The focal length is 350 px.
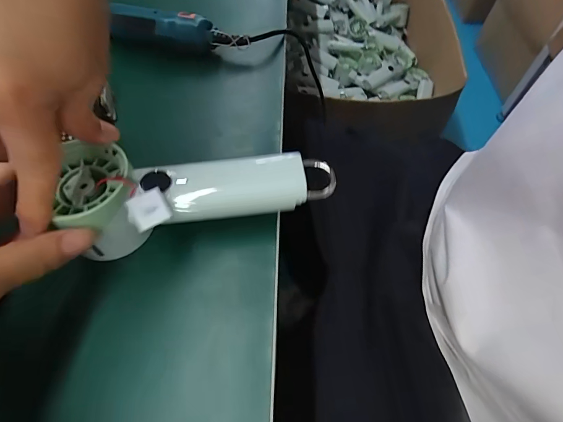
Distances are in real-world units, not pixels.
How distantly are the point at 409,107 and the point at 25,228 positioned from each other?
2.590ft

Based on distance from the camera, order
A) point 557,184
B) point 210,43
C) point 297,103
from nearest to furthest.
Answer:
1. point 557,184
2. point 210,43
3. point 297,103

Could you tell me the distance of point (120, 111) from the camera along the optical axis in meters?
0.403

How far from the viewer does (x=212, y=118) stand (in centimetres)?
43.2

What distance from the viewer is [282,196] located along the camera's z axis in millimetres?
236

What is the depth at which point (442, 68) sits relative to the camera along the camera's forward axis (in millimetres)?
1363

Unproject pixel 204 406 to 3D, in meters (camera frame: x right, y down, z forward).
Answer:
(-0.045, 0.115, 0.205)

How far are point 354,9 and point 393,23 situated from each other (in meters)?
0.149

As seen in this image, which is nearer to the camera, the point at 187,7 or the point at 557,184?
the point at 557,184

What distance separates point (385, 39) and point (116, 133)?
1.169m

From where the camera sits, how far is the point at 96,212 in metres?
0.207

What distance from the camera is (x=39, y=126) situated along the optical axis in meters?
0.154

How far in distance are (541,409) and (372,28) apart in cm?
121.1

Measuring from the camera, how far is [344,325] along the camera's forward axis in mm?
367

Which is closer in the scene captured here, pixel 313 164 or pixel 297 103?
pixel 313 164

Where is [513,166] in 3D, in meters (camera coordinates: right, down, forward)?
(0.172, -0.033, 0.259)

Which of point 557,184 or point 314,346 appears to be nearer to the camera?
point 557,184

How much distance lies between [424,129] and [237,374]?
776mm

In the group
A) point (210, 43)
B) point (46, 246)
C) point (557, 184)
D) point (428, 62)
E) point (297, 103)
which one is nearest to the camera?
point (46, 246)

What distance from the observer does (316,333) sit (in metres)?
0.372

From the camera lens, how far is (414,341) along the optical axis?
1.123 ft

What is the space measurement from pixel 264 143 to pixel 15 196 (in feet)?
1.089

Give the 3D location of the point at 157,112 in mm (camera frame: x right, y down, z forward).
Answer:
(-147, -116, 414)
